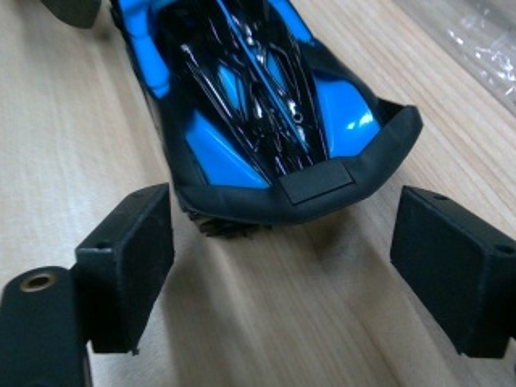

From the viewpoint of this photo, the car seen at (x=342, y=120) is 8.5 centimeters away.
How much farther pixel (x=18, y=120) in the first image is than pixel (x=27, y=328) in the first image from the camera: 8.5 centimeters.
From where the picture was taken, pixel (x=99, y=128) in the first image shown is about 13.4 centimeters away.
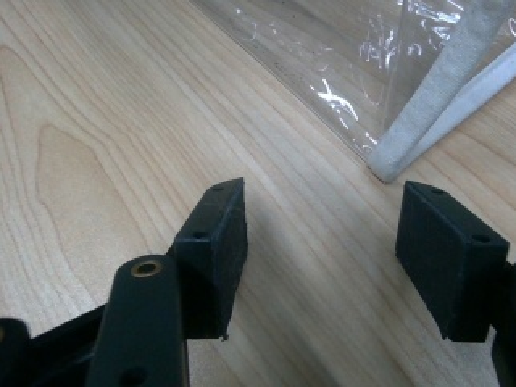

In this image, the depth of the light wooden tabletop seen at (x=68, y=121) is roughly 14.2 centimeters.
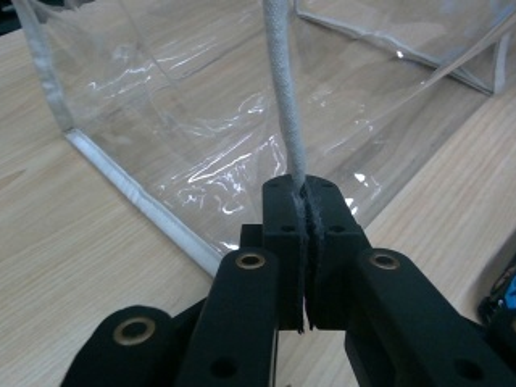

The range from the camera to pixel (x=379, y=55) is 30.2 centimeters.
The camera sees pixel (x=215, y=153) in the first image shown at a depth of 8.4 centimeters.
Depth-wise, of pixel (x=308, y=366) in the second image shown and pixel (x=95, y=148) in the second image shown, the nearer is pixel (x=308, y=366) in the second image shown.
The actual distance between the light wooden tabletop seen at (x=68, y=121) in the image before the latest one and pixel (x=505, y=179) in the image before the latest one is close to 16.3 centimeters.
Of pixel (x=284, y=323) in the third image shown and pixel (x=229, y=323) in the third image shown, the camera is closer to pixel (x=229, y=323) in the third image shown.
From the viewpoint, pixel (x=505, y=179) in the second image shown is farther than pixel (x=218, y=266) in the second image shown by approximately 4.5 centimeters.
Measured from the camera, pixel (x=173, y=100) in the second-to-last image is 14.4 centimeters away.
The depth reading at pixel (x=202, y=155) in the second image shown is 12.9 centimeters.
